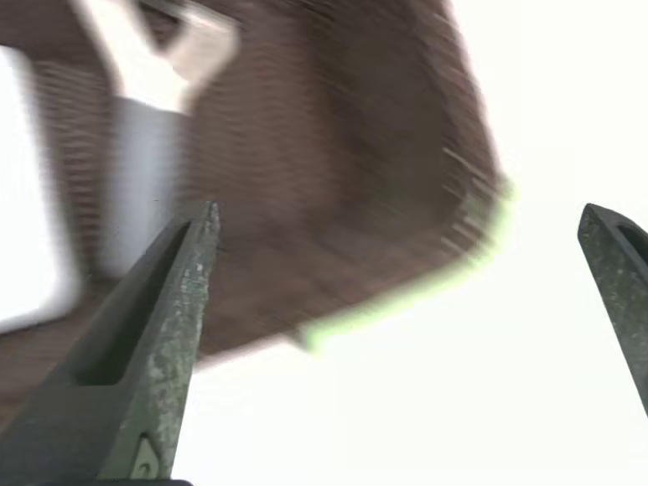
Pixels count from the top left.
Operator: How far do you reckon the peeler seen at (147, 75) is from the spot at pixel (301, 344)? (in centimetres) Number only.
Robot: 16.2
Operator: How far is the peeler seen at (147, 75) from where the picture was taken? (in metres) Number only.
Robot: 0.288
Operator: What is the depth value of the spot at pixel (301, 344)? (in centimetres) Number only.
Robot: 28.2
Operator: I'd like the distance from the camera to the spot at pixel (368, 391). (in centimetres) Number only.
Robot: 28.0
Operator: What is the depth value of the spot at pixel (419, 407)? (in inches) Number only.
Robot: 11.0
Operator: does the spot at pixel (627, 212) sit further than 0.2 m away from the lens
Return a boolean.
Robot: true
